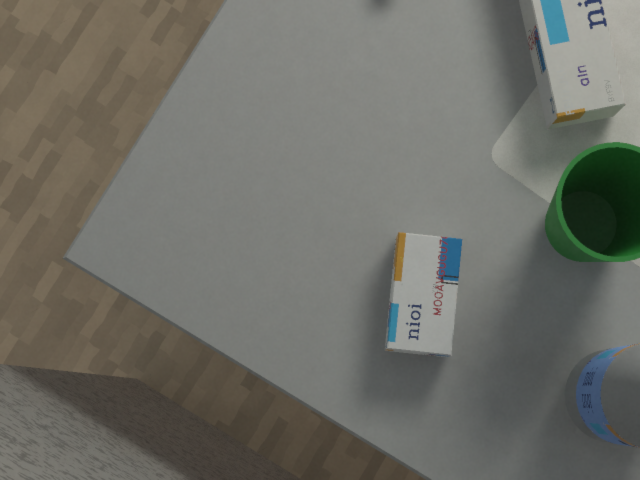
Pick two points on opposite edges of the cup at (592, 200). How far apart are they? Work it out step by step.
Physical size: about 6.6 cm
Endpoints: (592, 147), (592, 261)
Size in pixels = 261 - 147 = 114 px
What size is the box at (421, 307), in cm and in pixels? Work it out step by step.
Physical size: about 7.4 cm
Endpoints: (417, 353), (429, 235)
Size in pixels = sqrt((429 - 417)^2 + (353 - 235)^2) = 119 px
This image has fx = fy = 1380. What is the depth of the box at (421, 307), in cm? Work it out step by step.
Distance from the camera = focal length * physical size / size in pixels = 1380 * 7.4 / 119 = 85.8 cm
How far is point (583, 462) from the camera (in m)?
0.883
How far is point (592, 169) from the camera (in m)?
0.845
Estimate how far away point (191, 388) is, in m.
1.650
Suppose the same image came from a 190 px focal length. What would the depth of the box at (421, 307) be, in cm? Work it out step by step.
Distance from the camera = focal length * physical size / size in pixels = 190 * 7.4 / 119 = 11.8 cm
